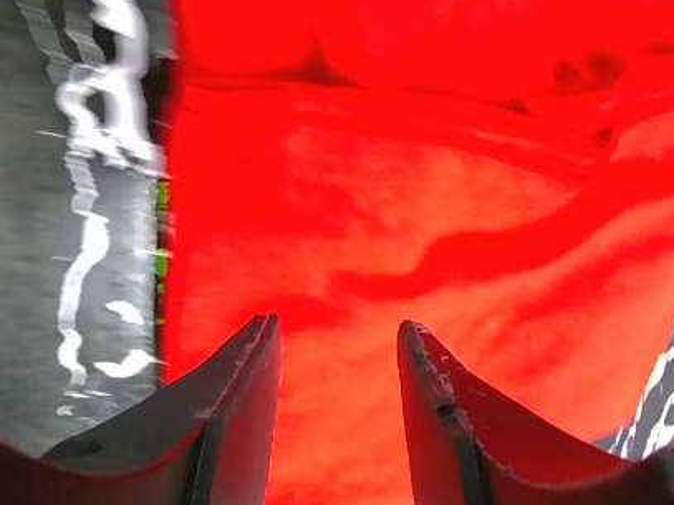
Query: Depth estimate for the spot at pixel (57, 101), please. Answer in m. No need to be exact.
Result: roughly 0.18 meters
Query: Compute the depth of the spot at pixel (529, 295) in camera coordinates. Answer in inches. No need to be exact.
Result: roughly 10 inches
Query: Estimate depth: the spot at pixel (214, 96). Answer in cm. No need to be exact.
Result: roughly 18 centimeters
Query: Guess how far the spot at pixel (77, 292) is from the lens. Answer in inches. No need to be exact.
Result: roughly 8 inches
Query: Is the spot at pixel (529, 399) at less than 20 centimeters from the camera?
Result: no
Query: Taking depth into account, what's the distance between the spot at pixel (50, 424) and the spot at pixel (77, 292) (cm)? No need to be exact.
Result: roughly 5 centimeters
